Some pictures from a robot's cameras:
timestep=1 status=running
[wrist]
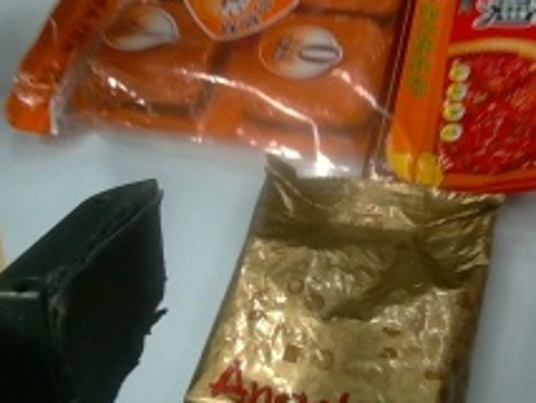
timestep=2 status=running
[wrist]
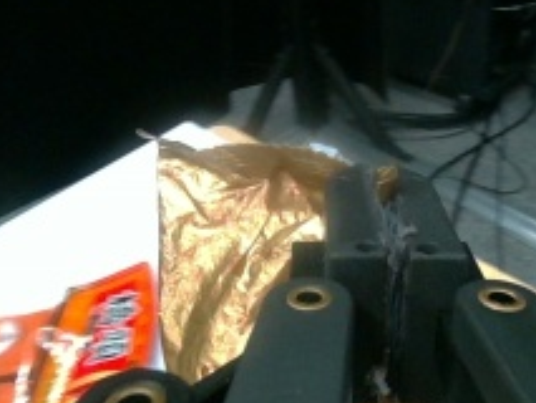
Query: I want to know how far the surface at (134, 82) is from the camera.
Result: approx. 1368 millimetres
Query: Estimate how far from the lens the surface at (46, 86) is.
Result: approx. 1202 millimetres
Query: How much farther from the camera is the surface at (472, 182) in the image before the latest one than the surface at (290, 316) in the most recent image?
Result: 135 millimetres
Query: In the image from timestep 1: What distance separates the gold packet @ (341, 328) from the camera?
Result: approx. 170 millimetres
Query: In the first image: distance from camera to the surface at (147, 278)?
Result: approx. 88 millimetres
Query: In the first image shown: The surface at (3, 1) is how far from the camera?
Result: approx. 333 millimetres
